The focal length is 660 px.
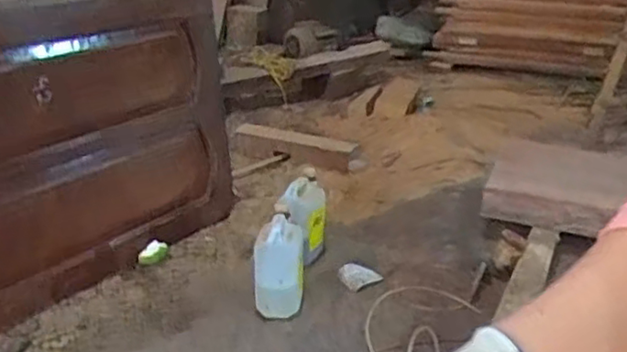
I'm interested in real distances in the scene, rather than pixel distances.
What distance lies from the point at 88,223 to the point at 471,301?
118.7cm

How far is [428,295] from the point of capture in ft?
6.557

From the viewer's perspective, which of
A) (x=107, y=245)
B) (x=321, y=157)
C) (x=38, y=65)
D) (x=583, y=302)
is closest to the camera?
(x=583, y=302)

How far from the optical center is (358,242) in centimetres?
239.9

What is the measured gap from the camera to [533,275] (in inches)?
81.03

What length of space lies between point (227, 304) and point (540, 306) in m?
1.778

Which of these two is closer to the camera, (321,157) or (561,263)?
(561,263)

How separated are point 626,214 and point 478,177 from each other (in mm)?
2595

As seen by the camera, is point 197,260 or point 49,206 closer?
point 49,206

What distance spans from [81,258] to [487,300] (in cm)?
124.8

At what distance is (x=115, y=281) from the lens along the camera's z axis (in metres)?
2.091

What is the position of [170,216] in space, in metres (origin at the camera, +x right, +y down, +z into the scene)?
(-0.495, 0.141, 2.275)

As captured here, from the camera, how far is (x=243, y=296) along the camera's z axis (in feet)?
6.799

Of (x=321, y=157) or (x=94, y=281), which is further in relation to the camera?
(x=321, y=157)

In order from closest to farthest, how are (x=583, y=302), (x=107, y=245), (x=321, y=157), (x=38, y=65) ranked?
(x=583, y=302), (x=38, y=65), (x=107, y=245), (x=321, y=157)

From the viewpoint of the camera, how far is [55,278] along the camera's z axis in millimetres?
1955

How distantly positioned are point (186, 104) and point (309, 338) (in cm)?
97.9

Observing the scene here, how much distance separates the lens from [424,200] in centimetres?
271.5

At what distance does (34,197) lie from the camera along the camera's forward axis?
5.868 feet

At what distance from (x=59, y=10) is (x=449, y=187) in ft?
5.539

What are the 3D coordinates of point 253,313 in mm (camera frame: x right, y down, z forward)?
(-174, 396, 1905)

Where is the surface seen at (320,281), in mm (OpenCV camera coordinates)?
(22, 338, 2101)

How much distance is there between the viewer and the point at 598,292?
328mm
